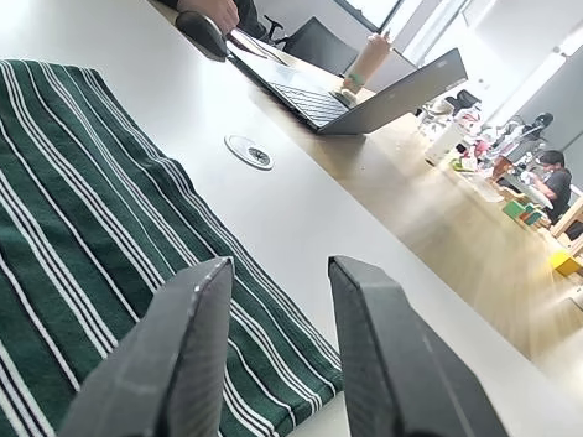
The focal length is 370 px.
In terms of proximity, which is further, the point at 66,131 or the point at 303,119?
the point at 303,119

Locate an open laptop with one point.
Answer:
[390, 89]

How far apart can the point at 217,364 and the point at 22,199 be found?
175 millimetres

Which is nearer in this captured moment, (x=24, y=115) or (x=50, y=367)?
(x=50, y=367)

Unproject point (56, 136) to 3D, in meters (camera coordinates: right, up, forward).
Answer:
(-0.155, 0.054, 0.247)

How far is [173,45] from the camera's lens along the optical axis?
574mm

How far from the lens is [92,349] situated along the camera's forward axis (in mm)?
151

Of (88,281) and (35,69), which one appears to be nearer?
(88,281)

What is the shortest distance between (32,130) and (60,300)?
0.443 feet

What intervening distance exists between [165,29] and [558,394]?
0.72 meters

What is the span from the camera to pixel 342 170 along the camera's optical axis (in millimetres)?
595

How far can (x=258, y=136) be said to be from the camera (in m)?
0.49

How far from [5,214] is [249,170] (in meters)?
0.24

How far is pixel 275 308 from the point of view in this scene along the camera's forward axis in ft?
0.80

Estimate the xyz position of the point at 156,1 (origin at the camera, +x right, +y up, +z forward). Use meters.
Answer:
(-0.249, 0.395, 0.723)

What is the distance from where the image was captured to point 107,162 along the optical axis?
0.26 metres

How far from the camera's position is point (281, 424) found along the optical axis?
0.18 meters

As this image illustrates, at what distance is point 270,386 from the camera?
191 millimetres
